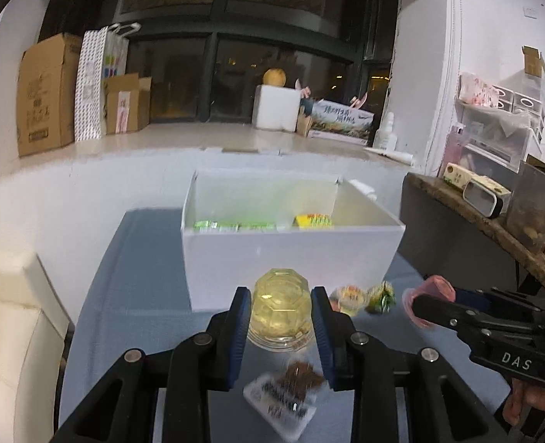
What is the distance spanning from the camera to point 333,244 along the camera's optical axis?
0.889ft

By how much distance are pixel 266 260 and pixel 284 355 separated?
0.368 ft

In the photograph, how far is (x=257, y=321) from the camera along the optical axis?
0.118 meters

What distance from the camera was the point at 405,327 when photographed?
285 mm

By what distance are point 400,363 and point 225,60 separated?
3.754 ft

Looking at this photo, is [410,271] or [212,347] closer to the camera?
[212,347]

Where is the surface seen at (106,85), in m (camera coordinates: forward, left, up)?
(0.566, 0.570, 0.470)

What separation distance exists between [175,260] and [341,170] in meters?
0.497

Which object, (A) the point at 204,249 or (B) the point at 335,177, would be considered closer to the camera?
(A) the point at 204,249

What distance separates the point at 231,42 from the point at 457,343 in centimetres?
124.5

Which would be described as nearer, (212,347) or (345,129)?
(212,347)

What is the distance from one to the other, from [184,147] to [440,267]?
1461 millimetres

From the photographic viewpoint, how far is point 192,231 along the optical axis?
22.4cm

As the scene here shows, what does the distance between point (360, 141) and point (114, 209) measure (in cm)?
96.5

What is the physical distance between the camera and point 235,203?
438 millimetres

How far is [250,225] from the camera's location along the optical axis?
44.9 centimetres

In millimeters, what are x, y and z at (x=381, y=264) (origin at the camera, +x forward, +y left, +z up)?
(320, -161, -62)

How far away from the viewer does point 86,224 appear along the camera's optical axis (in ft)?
1.592

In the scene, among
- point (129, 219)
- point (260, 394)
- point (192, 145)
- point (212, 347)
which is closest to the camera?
point (212, 347)

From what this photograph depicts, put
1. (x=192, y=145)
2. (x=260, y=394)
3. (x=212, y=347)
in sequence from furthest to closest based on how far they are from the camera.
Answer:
1. (x=192, y=145)
2. (x=260, y=394)
3. (x=212, y=347)

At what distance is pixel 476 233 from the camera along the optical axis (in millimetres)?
931

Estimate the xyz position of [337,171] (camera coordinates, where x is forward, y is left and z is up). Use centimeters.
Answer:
(63.9, -17.9, 14.0)

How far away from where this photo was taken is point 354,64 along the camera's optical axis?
983 millimetres
